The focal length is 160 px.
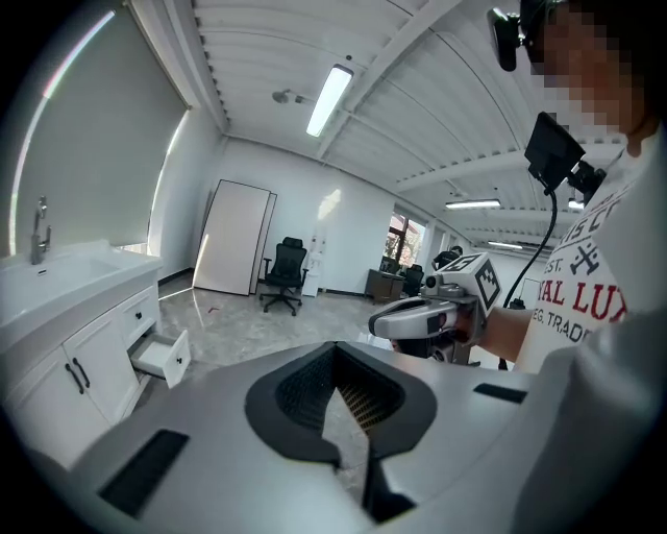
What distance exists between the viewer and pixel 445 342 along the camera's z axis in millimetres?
172

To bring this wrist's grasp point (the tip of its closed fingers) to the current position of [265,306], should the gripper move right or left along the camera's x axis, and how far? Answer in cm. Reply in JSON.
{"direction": "left", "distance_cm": 99.5}

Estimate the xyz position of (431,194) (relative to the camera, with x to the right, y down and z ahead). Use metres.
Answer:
(2.482, -1.842, 3.431)

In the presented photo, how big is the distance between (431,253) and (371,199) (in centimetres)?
299.6

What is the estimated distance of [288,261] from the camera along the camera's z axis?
2.700 metres

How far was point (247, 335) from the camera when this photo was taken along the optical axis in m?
1.485

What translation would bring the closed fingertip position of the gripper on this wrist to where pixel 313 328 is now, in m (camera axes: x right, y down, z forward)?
(-0.297, 0.778, 1.926)

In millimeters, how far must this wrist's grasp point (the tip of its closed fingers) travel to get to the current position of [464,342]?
165

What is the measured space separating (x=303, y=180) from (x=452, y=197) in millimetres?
3605

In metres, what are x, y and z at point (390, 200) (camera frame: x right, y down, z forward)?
(1.463, -1.733, 3.825)

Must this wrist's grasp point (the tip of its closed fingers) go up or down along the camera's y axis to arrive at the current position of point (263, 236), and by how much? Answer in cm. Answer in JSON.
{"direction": "up", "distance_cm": 59.7}

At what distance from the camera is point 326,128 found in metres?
2.205

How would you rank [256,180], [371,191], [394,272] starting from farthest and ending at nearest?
1. [394,272]
2. [371,191]
3. [256,180]

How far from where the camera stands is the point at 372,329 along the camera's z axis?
0.177 m

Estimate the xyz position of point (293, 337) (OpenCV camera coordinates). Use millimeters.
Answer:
(-478, 824, 1706)

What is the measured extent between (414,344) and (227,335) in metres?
1.785

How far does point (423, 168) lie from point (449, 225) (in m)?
3.211

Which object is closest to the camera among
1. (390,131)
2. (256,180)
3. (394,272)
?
(390,131)

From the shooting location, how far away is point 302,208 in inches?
122.77

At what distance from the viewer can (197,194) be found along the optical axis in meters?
2.256

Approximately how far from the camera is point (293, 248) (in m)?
2.782

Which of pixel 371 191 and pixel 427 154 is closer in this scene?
pixel 427 154

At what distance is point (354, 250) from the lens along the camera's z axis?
368.0 centimetres

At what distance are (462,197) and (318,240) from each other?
3609 millimetres

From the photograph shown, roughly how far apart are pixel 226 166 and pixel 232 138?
66.6 cm

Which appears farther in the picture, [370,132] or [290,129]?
[290,129]
